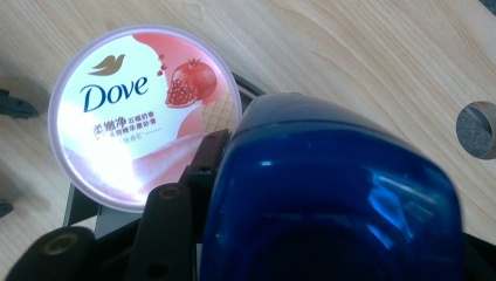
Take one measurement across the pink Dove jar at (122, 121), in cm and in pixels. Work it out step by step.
Real size ≈ 9.4 cm
Edge pixels: (66, 172), (206, 45)
Size in pixels = √((206 - 66)² + (172 - 45)²) = 189 px
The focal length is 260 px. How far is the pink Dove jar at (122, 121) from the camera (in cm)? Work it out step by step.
Depth = focal length × real size / size in pixels = 260 × 9.4 / 189 = 12.9 cm
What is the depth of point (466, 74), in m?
0.218
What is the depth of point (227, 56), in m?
0.207
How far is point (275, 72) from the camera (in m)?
0.208
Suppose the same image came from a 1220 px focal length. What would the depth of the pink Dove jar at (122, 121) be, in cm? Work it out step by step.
Depth = focal length × real size / size in pixels = 1220 × 9.4 / 189 = 60.7 cm
